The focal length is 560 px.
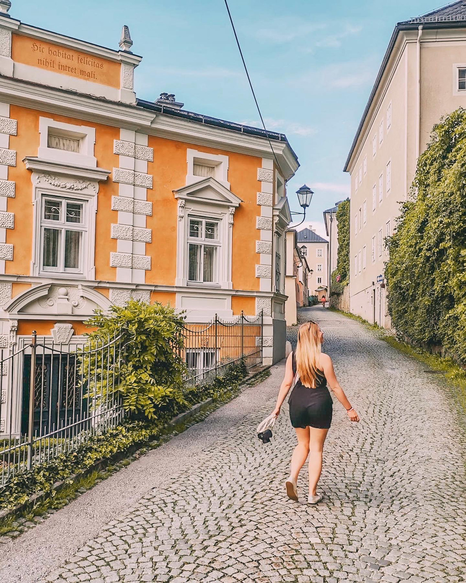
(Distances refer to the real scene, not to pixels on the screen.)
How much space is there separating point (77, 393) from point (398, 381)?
816 centimetres

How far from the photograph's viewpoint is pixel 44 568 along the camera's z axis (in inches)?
160

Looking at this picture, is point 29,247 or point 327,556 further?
point 29,247

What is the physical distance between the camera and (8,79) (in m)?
11.6

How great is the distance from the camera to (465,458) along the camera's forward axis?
23.2 ft

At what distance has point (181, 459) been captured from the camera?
22.9ft

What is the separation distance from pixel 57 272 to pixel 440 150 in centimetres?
1068

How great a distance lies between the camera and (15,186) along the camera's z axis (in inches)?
465

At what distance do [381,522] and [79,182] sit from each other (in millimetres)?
10064

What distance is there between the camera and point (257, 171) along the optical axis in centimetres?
1536

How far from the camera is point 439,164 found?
15.4 meters

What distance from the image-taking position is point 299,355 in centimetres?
540

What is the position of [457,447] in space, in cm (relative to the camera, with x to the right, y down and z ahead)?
(304, 211, 756)

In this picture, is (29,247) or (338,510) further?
(29,247)

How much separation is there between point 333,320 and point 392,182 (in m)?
10.0

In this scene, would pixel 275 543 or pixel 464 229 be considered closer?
pixel 275 543

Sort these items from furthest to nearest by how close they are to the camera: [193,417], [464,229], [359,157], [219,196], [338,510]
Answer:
[359,157], [219,196], [464,229], [193,417], [338,510]

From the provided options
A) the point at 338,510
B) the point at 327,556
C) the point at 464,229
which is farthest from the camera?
the point at 464,229

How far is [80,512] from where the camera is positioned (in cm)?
517

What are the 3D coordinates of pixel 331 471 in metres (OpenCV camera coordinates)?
(1.12, 2.06, 6.39)

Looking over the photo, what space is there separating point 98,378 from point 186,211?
7.31 meters

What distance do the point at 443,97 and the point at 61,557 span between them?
24.6m

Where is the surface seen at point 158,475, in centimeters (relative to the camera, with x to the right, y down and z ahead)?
(-85, 209, 635)
